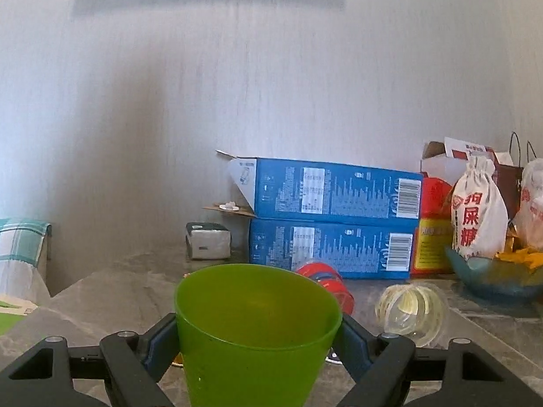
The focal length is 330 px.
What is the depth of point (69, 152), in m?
0.795
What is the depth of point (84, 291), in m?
0.456
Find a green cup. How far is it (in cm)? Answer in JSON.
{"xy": [257, 329], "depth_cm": 16.5}
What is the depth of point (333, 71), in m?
0.787
